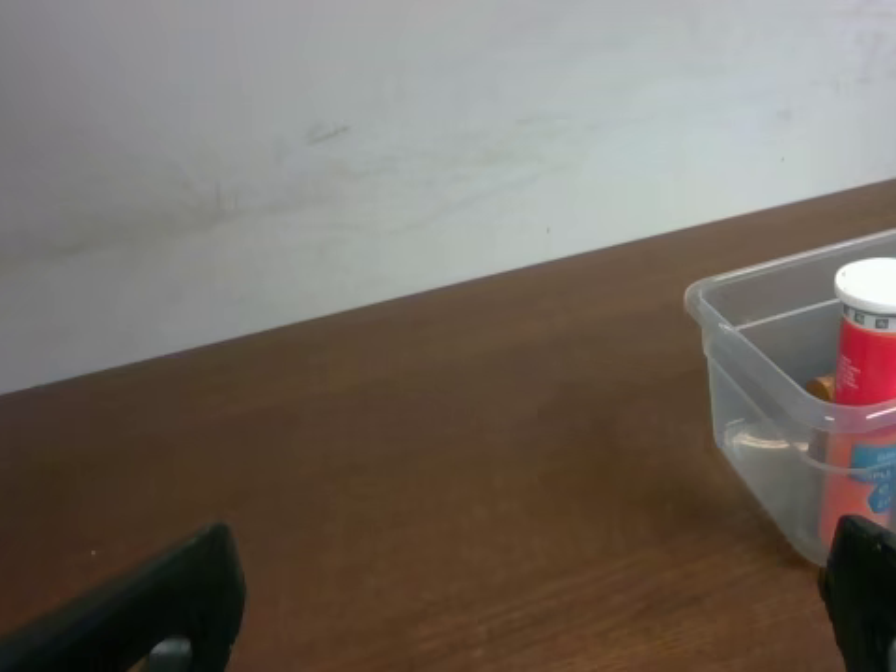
fingers to the white cap at (883, 286) how far
[millimeters] Number only.
Answer:
178
